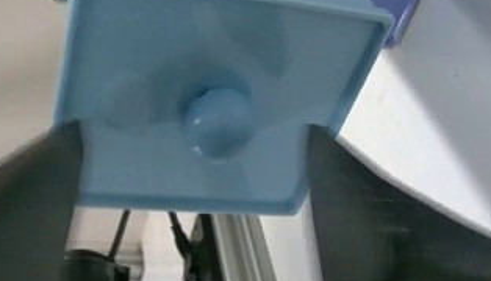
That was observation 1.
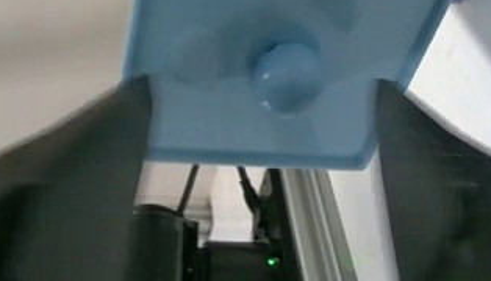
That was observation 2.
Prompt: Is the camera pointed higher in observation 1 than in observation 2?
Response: yes

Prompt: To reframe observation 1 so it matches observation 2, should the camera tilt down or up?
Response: down

